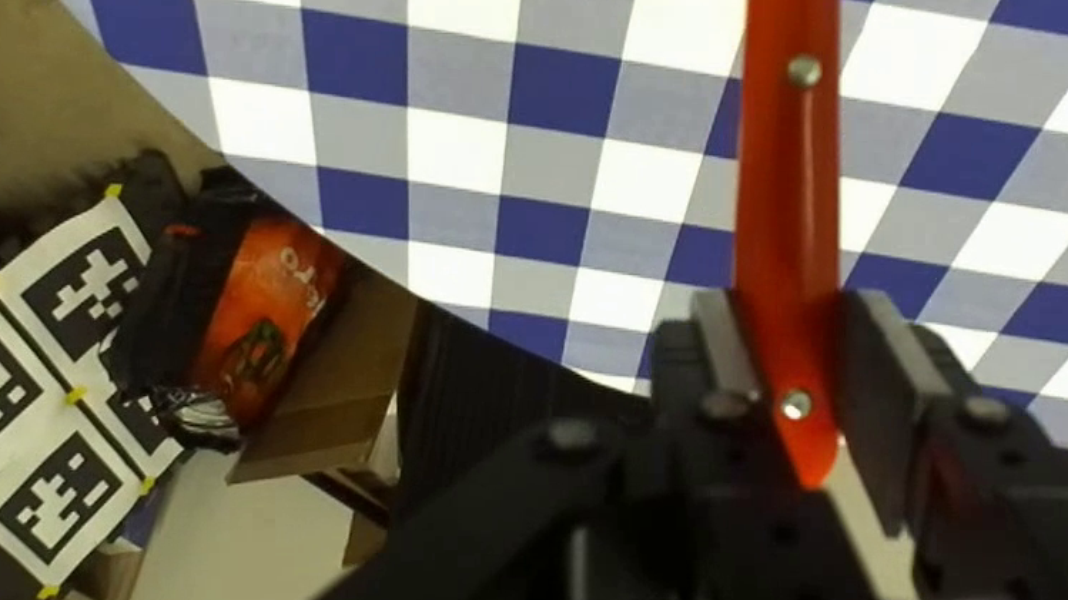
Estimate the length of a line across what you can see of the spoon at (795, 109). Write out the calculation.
Actual size: about 1.5 cm
Opposite edges: (742, 108), (841, 110)
Size in pixels = sqrt((841 - 742)^2 + (110 - 108)^2) = 99 px
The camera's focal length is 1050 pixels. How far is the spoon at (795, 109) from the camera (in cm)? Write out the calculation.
Distance = focal length * actual size / size in pixels = 1050 * 1.5 / 99 = 15.9 cm
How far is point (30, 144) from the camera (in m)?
1.660
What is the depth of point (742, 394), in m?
0.132
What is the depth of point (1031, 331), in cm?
49.5
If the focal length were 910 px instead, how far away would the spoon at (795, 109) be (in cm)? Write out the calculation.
Distance = focal length * actual size / size in pixels = 910 * 1.5 / 99 = 13.8 cm
